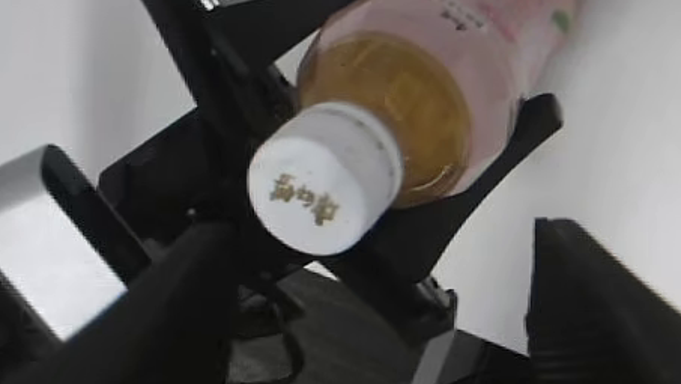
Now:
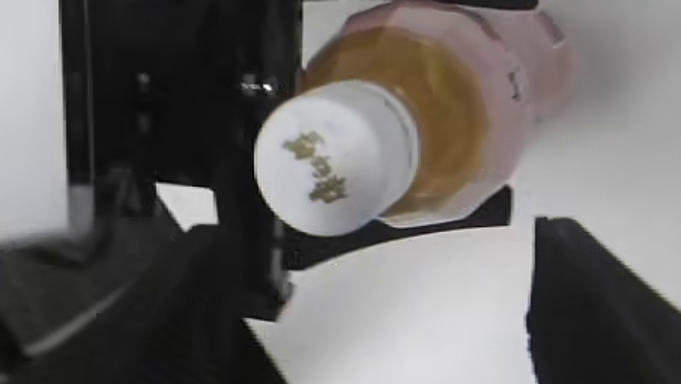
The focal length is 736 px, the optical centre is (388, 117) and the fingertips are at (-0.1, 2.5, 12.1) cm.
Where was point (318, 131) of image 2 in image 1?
[283, 171]
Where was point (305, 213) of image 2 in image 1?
[321, 238]
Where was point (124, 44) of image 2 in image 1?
[163, 195]
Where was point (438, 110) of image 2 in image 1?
[388, 88]
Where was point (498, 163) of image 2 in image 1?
[482, 93]
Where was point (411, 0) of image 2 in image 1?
[333, 15]
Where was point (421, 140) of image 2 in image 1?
[386, 120]
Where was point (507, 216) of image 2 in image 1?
[558, 120]
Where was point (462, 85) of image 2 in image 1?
[399, 54]
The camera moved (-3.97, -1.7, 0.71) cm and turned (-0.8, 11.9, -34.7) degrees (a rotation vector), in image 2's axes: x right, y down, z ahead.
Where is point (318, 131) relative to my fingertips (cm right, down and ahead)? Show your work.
Match in image 1: (283, 171)
Lens distortion: small
Without the rotation = (283, 171) rotated by (0.8, -11.9, 34.7) degrees = (119, 44)
Shift in x = 119 − 318 = -199 px
Pixels from centre = 119 − 388 = -269 px
Depth = (focal length × move right − pixels from centre × move ahead) / shift = (736 × (-3.97) − (-269) × 0.71) / (-199) = (-2921.92 − (-190.99)) / (-199) = -2730.93 / (-199) = 13.7 cm
Right of the camera = (x − centre x) × depth / focal length = (318 − 388) × 13.7 / 736 = -1.3 cm
Down from the camera = (y − centre y) × depth / focal length = (131 − 117) × 13.7 / 736 = 0.3 cm
From the fingertips = (right, down, depth) − fingertips = (-1.3, 0.3, 13.7) − (-0.1, 2.5, 12.1) = (-1.2, -2.2, 1.6) cm
Would closing now pinch that exact spot? no
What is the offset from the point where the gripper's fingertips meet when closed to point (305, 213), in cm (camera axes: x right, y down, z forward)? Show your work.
Match in image 1: (321, 238)
Lens distortion: small
Without the rotation = (321, 238) rotated by (0.8, -11.9, 34.7) degrees = (113, 125)
Shift in x = 113 − 305 = -192 px
Pixels from centre = 113 − 388 = -275 px
Depth = (focal length × move right − pixels from centre × move ahead) / shift = (736 × (-3.97) − (-275) × 0.71) / (-192) = (-2921.92 − (-195.25)) / (-192) = -2726.67 / (-192) = 14.2 cm
Right of the camera = (x − centre x) × depth / focal length = (305 − 388) × 14.2 / 736 = -1.6 cm
Down from the camera = (y − centre y) × depth / focal length = (213 − 117) × 14.2 / 736 = 1.9 cm
From the fingertips = (right, down, depth) − fingertips = (-1.6, 1.9, 14.2) − (-0.1, 2.5, 12.1) = (-1.5, -0.6, 2.1) cm
Would closing now pinch that exact spot? no
